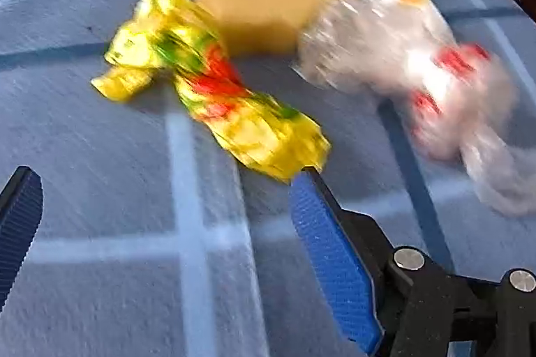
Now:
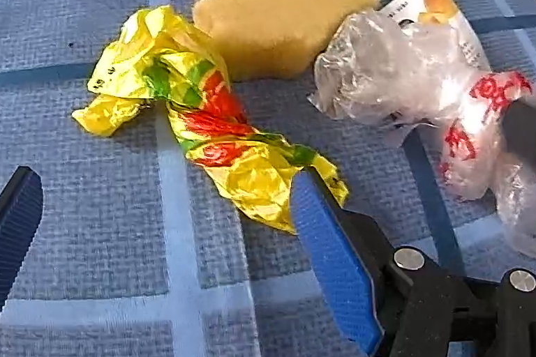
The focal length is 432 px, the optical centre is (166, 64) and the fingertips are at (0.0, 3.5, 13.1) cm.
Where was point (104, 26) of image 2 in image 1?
[118, 13]
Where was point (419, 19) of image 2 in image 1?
[391, 4]
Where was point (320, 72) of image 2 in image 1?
[303, 47]
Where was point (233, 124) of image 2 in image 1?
[230, 86]
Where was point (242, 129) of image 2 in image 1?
[238, 90]
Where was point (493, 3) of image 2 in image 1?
out of view
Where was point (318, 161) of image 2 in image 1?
[303, 120]
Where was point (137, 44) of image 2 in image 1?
[149, 20]
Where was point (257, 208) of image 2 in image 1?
[251, 153]
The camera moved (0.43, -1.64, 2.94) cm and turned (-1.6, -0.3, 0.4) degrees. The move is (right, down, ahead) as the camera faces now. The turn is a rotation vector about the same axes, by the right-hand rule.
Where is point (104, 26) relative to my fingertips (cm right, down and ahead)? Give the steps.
Same point in image 1: (118, 13)
Lens distortion: small
With the camera's turn undone = (118, 13) rotated by (1.6, 0.3, -0.4) degrees = (120, 1)
Disparity in y = 1 - 26 = -25 px
Pixels from centre = 1 - 64 = -63 px
Depth = (focal length · move down - pixels from centre · move ahead) / disparity = (432 · (-1.64) - (-63) · 2.94) / (-25) = (-708.48 - (-185.22)) / (-25) = -523.26 / (-25) = 20.9 cm
Right of the camera = (x - centre x) · depth / focal length = (104 - 166) · 20.9 / 432 = -3.0 cm
Down from the camera = (y - centre y) · depth / focal length = (26 - 64) · 20.9 / 432 = -1.8 cm
Offset = (right, down, depth) - fingertips = (-3.0, -1.8, 20.9) - (0.0, 3.5, 13.1) = (-3.0, -5.3, 7.8) cm
Would the fingertips close on that exact spot? no
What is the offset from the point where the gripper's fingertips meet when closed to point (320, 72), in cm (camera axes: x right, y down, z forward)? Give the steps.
Same point in image 1: (303, 47)
Lens distortion: small
With the camera's turn undone = (303, 47) rotated by (1.6, 0.3, -0.4) degrees = (306, 34)
Disparity in y = 34 - 72 = -38 px
Pixels from centre = 34 - 64 = -30 px
Depth = (focal length · move down - pixels from centre · move ahead) / disparity = (432 · (-1.64) - (-30) · 2.94) / (-38) = (-708.48 - (-88.2)) / (-38) = -620.28 / (-38) = 16.3 cm
Right of the camera ≈ 6.1 cm
Down from the camera ≈ 0.3 cm
Offset = (right, down, depth) - fingertips = (6.1, 0.3, 16.3) - (0.0, 3.5, 13.1) = (6.1, -3.2, 3.2) cm
Would the fingertips close on that exact spot? no
